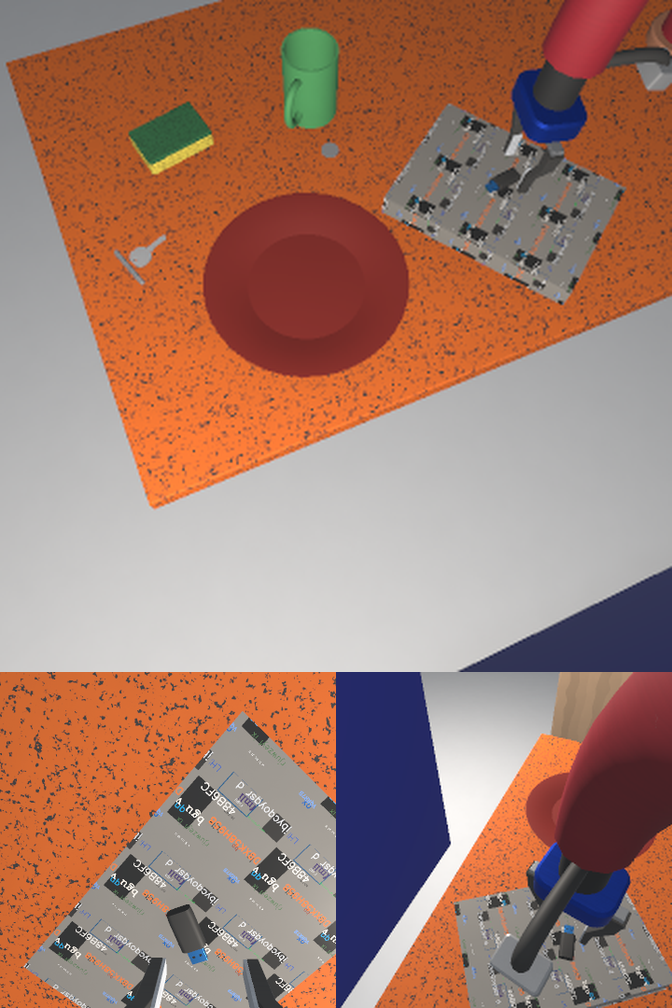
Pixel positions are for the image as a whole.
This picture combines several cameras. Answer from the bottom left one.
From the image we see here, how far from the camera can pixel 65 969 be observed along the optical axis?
20.9 centimetres

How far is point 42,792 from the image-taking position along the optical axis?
21.3cm

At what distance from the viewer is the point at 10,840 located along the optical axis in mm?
227

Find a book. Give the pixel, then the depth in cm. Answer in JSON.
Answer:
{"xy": [236, 881], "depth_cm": 17.3}

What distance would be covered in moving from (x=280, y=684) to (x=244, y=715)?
0.167 ft

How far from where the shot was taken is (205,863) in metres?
0.174

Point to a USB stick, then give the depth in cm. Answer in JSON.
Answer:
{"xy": [188, 933], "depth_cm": 17.7}

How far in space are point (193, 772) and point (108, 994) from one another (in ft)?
0.604

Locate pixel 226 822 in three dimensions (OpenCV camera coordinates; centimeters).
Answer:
(3.9, -1.2, 16.5)

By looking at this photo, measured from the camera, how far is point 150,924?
7.49 inches

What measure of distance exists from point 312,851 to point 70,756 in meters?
0.189

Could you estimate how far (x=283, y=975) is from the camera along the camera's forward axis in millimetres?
185

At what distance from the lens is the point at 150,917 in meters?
0.189

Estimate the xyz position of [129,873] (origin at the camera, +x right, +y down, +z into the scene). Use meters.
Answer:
(-0.026, 0.023, 0.183)

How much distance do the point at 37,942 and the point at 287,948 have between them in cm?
21.7

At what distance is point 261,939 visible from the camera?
0.594 ft
